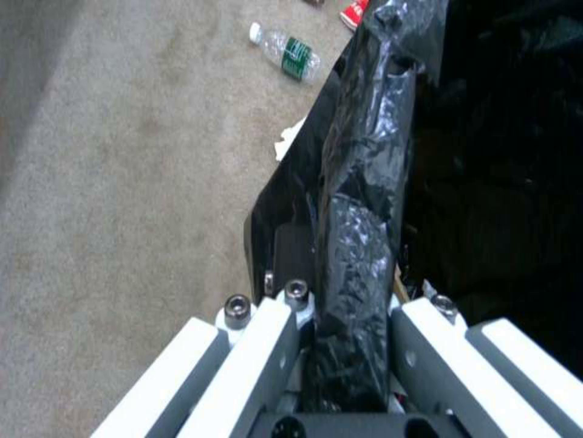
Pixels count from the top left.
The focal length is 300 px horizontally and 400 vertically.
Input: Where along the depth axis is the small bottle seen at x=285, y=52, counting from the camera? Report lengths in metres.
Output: approx. 0.666 m
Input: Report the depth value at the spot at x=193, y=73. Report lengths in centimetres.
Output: approx. 63.4 cm
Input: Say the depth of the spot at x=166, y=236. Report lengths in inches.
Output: approx. 20.2 in
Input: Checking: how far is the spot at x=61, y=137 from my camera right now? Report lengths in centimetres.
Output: approx. 51.7 cm
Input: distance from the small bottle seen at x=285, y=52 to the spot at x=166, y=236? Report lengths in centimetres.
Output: approx. 39.7 cm
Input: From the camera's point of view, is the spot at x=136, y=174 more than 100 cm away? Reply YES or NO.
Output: NO
